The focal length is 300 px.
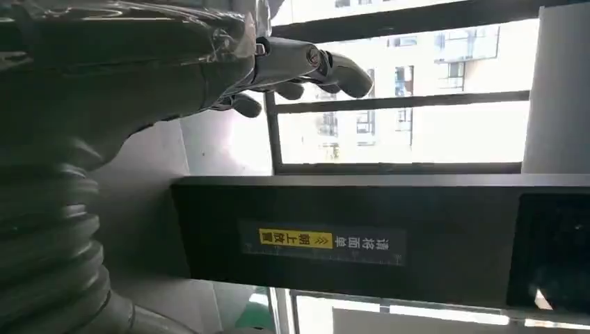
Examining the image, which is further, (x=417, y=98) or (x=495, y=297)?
(x=417, y=98)

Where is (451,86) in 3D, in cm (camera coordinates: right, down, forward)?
(96.9, -52.3, 190.1)

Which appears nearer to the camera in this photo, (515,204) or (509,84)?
(515,204)

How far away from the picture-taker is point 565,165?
1.632 meters

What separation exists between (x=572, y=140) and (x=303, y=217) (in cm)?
196.8

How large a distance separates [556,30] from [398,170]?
112.2cm

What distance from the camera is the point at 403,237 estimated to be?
0.309 m

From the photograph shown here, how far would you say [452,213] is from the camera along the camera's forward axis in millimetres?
290

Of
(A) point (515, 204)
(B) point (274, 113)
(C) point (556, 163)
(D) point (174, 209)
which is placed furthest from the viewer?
(B) point (274, 113)

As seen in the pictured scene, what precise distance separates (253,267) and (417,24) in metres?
2.000

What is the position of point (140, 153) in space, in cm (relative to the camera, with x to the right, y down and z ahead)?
(-17.2, -1.6, 32.0)

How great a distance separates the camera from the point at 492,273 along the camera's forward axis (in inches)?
11.62

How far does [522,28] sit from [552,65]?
1.035ft

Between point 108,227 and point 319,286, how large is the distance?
0.230 meters

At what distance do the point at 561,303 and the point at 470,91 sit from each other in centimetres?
188.9

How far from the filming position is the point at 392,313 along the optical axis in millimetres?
1377

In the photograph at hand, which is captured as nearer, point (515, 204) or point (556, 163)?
point (515, 204)

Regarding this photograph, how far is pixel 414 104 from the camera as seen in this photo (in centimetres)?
194.9

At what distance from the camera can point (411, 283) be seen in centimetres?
32.0

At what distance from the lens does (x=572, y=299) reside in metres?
0.282

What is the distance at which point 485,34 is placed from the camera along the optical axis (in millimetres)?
1800

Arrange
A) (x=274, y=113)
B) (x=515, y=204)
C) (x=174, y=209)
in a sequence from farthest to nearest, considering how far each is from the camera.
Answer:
(x=274, y=113)
(x=174, y=209)
(x=515, y=204)

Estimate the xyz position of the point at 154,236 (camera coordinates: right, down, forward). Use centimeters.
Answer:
(-16.6, 7.7, 33.6)
